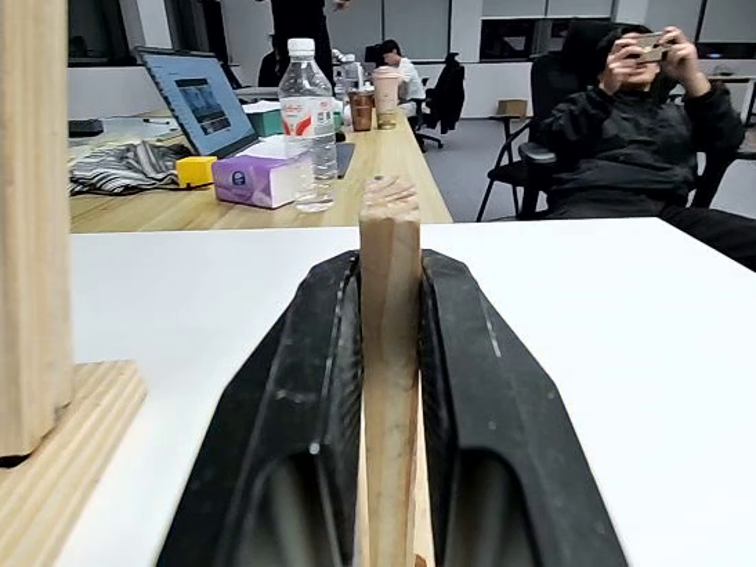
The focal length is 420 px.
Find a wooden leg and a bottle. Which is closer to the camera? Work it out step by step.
Wooden leg: pixel (389, 220), depth ≈ 8.2 cm
Bottle: pixel (306, 89), depth ≈ 54.9 cm
Comparison: 8.2 < 54.9
Closer to the camera: wooden leg
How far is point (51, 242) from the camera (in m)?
0.173
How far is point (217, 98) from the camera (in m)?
0.935
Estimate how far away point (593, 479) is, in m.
0.051
